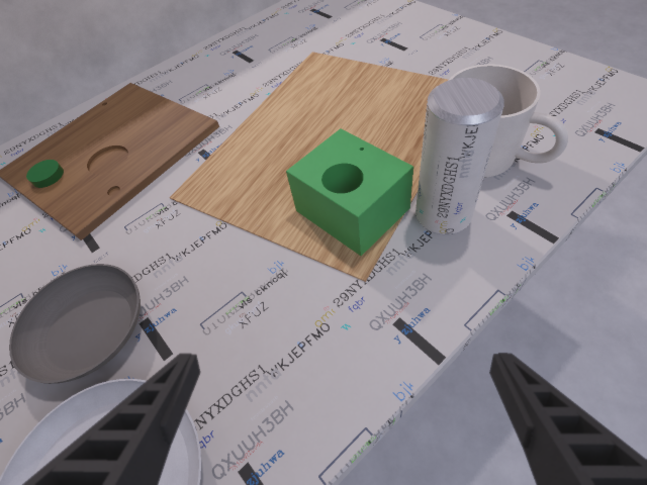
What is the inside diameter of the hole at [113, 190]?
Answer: 1.4 centimeters.
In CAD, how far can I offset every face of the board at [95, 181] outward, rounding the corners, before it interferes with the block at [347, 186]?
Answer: 17.5 centimeters.
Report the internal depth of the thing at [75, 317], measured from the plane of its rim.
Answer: 2.1 centimeters.
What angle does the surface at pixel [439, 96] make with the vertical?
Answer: 88 degrees.
